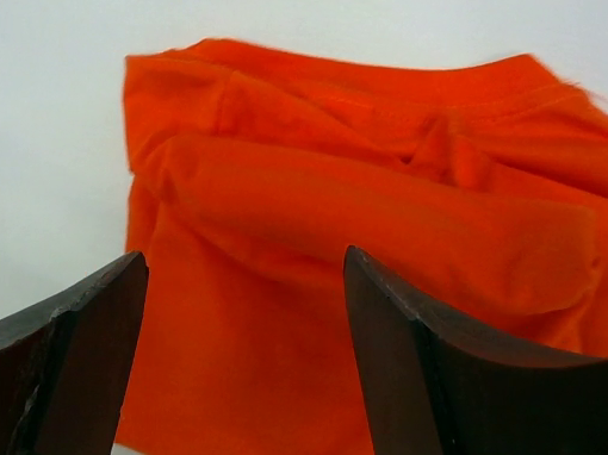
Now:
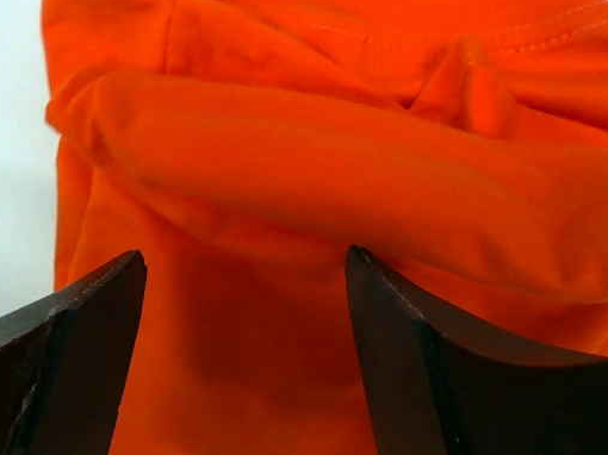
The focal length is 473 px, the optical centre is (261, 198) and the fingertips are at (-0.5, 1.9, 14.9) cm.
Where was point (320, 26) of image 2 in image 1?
[338, 99]
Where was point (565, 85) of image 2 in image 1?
[529, 148]
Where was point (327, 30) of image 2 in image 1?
[343, 102]
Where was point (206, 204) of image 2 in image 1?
[246, 236]
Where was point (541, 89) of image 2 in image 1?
[511, 150]
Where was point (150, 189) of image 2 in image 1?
[205, 224]
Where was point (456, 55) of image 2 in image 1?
[444, 123]
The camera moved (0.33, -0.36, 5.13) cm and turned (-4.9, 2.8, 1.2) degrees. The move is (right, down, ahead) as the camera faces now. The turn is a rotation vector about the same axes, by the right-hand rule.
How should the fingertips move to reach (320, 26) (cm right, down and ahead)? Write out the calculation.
Match in image 1: (338, 99)
Lens distortion: small
With the camera's turn undone = (338, 99) rotated by (4.9, -2.8, -1.2) degrees = (313, 55)
Parallax in y = 55 - 26 = 29 px
Pixels from centre = 55 - 198 = -143 px
Depth = (focal length × move down - pixels from centre × move ahead) / parallax = (473 × (-0.36) - (-143) × 5.13) / 29 = (-170.28 - (-733.59)) / 29 = 563.31 / 29 = 19.4 cm
Right of the camera = (x - centre x) × depth / focal length = (320 - 261) × 19.4 / 473 = 2.4 cm
Down from the camera = (y - centre y) × depth / focal length = (26 - 198) × 19.4 / 473 = -7.1 cm
Offset = (right, down, depth) - fingertips = (2.4, -7.1, 19.4) - (-0.5, 1.9, 14.9) = (2.9, -9.0, 4.5) cm
Between the fingers? no
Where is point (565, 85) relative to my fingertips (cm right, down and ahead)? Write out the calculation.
Match in image 1: (529, 148)
Lens distortion: small
With the camera's turn undone = (529, 148) rotated by (4.9, -2.8, -1.2) degrees = (501, 103)
Parallax in x = 501 - 565 = -64 px
Pixels from centre = 501 - 261 = 240 px
Depth = (focal length × move right - pixels from centre × move ahead) / parallax = (473 × 0.33 - 240 × 5.13) / (-64) = (156.09 - 1231.2) / (-64) = -1075.11 / (-64) = 16.8 cm
Right of the camera ≈ 11.0 cm
Down from the camera ≈ -4.1 cm
Offset = (right, down, depth) - fingertips = (11.0, -4.1, 16.8) - (-0.5, 1.9, 14.9) = (11.5, -6.0, 1.9) cm
Between the fingers? no
